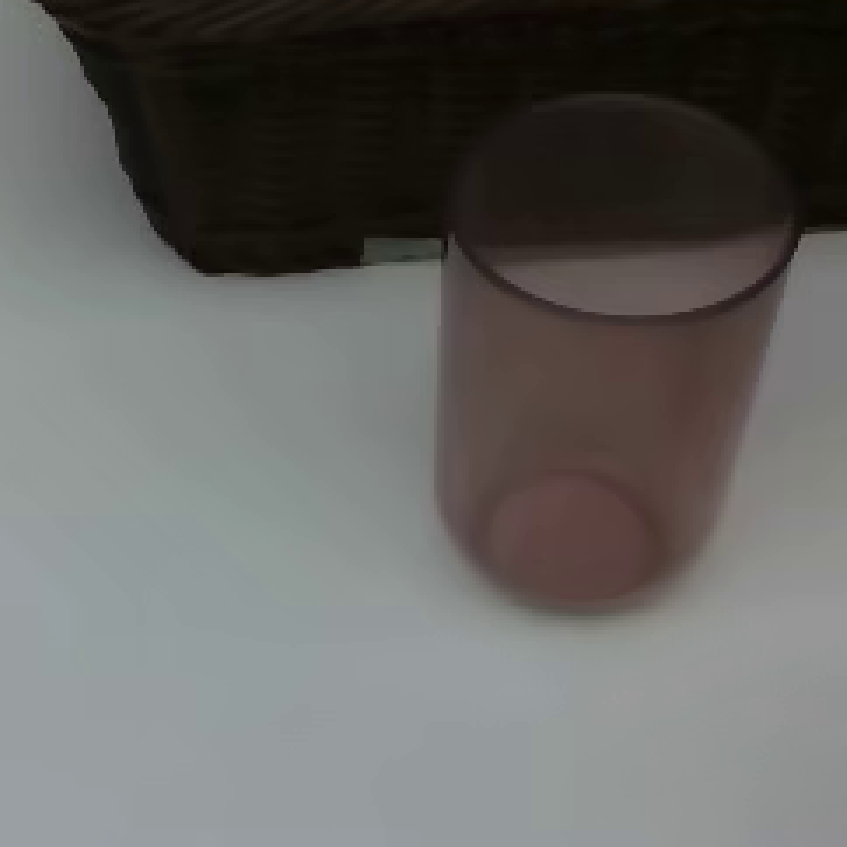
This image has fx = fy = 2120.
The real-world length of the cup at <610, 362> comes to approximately 4.5 inches.
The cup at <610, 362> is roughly 2.5 inches across.
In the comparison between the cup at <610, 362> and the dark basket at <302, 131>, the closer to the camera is the cup.
